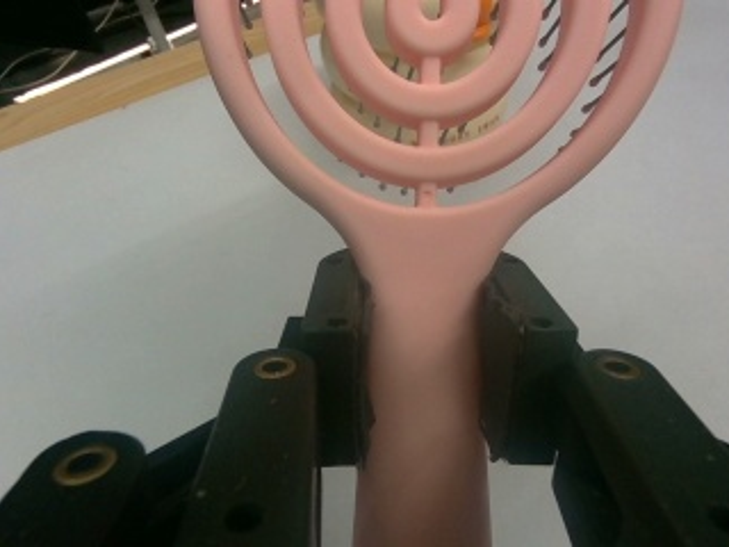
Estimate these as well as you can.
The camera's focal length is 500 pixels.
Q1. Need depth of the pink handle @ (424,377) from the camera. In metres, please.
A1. That's 0.079 m.

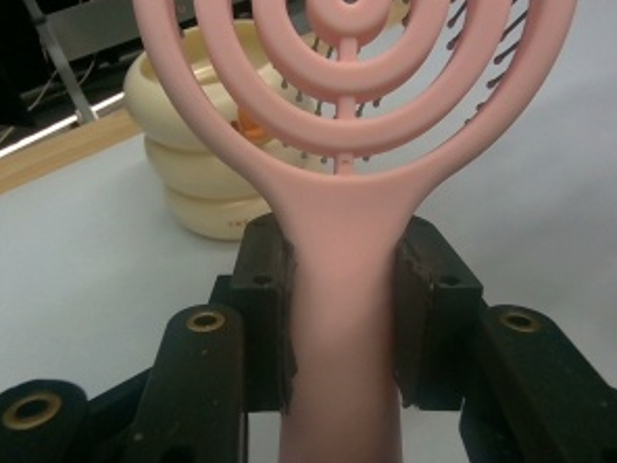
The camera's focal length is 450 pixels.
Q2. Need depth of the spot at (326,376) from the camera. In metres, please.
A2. That's 0.080 m.

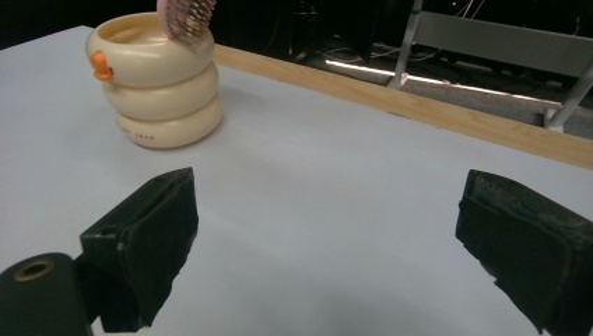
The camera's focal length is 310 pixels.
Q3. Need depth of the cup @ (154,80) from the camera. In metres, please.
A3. That's 0.241 m.

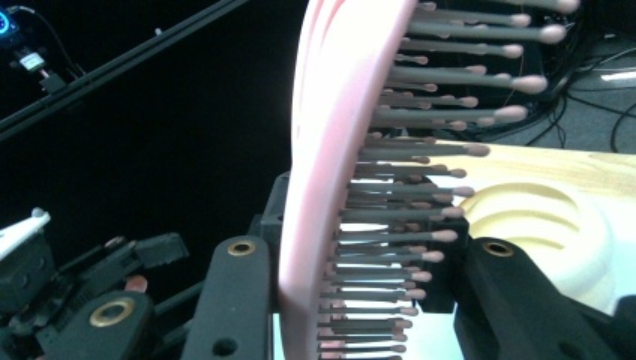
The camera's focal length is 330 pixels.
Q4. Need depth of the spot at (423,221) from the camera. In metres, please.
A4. That's 0.075 m.

